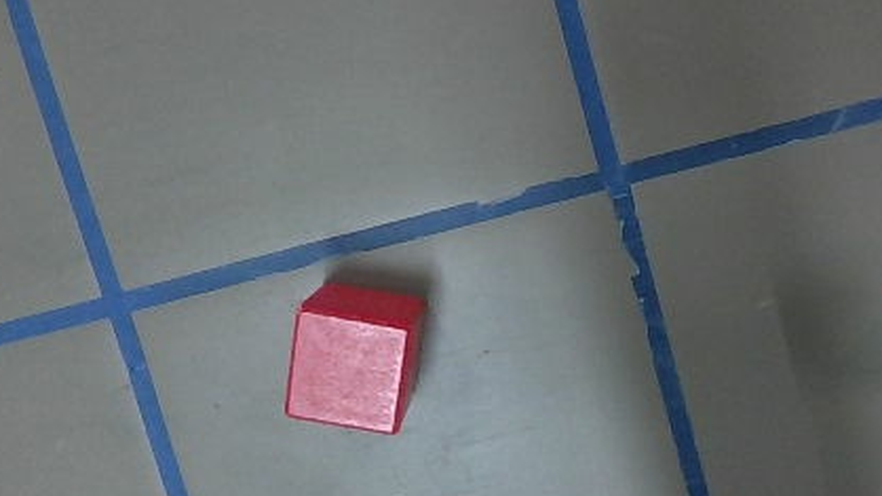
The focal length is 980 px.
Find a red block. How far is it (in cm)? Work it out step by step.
Pixel: (355, 336)
Edges: (342, 425), (364, 290)
Apparent size = sqrt((364 - 342)^2 + (425 - 290)^2) = 137 px
Physical size: about 6.0 cm
Depth = focal length * physical size / apparent size = 980 * 6.0 / 137 = 42.9 cm
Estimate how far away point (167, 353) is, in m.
0.45
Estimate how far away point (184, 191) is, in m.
0.44
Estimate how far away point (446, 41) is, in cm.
43.2
